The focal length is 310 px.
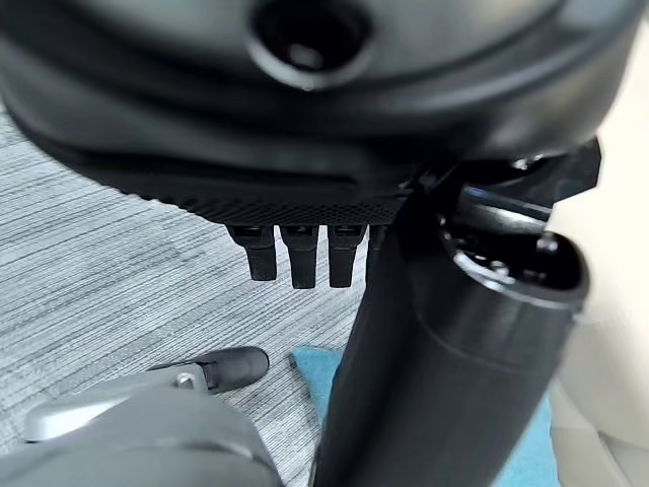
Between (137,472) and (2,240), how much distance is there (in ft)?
2.152

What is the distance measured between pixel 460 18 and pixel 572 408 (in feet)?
2.339

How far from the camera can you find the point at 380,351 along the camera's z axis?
7.3 cm

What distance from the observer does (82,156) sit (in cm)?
6.2

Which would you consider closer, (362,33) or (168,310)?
(362,33)

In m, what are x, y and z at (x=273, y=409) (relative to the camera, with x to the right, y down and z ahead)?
(-0.122, 0.286, 0.572)

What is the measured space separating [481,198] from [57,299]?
683 millimetres

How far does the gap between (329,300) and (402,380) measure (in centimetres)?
56.6

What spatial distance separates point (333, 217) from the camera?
92mm

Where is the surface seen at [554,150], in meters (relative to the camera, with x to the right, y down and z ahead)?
(0.043, -0.021, 0.062)

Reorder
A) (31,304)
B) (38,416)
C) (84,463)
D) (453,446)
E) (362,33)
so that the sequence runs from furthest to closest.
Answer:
(31,304) > (38,416) > (84,463) > (453,446) > (362,33)

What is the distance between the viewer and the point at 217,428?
137mm

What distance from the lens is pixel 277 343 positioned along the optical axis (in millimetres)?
592

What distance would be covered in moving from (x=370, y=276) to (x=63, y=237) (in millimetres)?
665

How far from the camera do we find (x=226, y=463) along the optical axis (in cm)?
11.7

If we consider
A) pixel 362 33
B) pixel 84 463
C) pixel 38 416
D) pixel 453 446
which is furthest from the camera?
pixel 38 416

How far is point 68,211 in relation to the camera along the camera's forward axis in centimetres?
54.4

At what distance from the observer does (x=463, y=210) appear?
65mm

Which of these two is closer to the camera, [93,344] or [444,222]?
[444,222]

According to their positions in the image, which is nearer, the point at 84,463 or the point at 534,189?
the point at 534,189

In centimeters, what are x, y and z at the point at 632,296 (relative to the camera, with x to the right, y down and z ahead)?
(37.6, 5.3, 39.2)

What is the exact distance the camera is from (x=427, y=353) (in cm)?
6.5

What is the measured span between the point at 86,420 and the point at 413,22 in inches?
12.72
